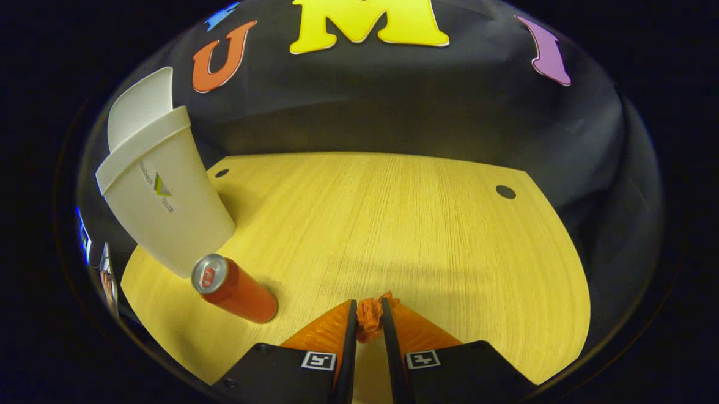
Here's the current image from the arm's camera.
Identify whichever of the table near (405, 233) and the point at (273, 269) lies farther from the camera.
table near (405, 233)
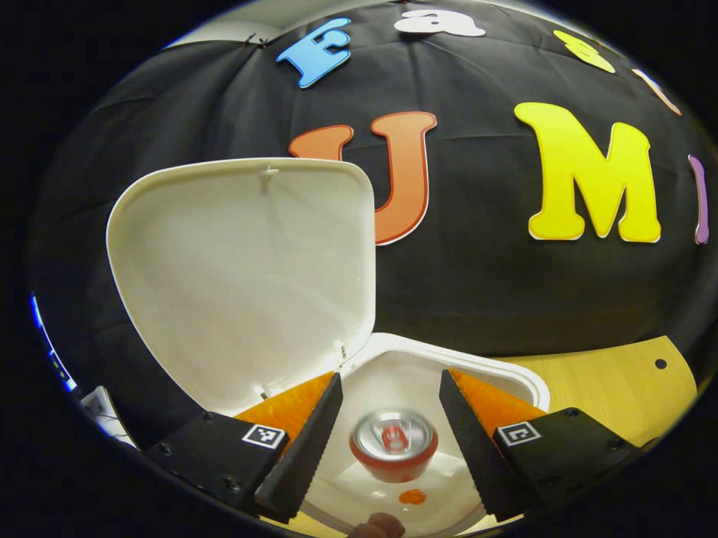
Identify whichever of the point at (588, 197) and the white garbage bin near (513, 373) lies farther from the camera.
point at (588, 197)
